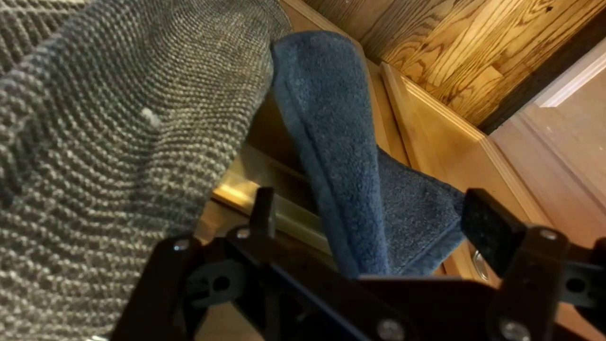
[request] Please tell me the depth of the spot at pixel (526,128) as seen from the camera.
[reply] approximately 769mm
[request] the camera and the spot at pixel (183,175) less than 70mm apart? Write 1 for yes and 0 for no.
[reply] 0
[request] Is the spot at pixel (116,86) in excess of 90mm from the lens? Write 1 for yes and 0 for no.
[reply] 1
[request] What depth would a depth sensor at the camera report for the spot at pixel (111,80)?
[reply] approximately 131mm
